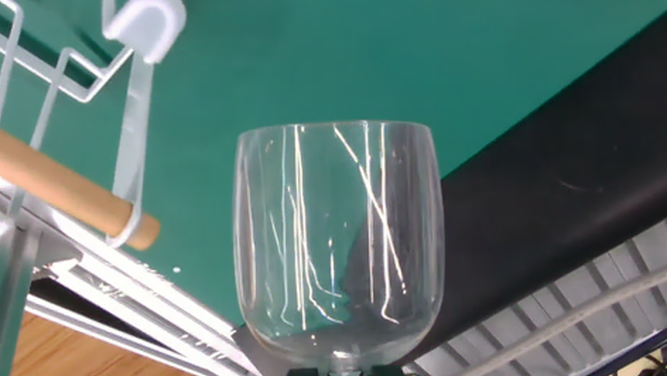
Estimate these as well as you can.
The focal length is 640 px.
[request] How distant is the spot at pixel <632, 212> from the spot at pixel <327, 110>? Report lengths in millimeters.
[reply] 248
[request] I need to know if the spot at pixel <563, 98> is closer than 300 mm to the camera.
[reply] nope
[request] Need to know how much deeper the spot at pixel <36, 371> is than the spot at pixel <327, 110>. Report lengths in millimeters.
[reply] 1469
[request] So how far away from us is the spot at pixel <445, 322> in this picture? Report lengths in millimeters.
[reply] 539
[request] Answer this for the image: the spot at pixel <89, 339> closer to the camera than the spot at pixel <643, 252>?
[reply] nope
[request] What's the distance from my viewpoint to the spot at pixel <632, 212>? Report lengths in millimeters.
[reply] 485
[request] What's the length of the vector from the spot at pixel <643, 252> to the spot at pixel <36, 371>? Report lengths in millimeters.
[reply] 1849
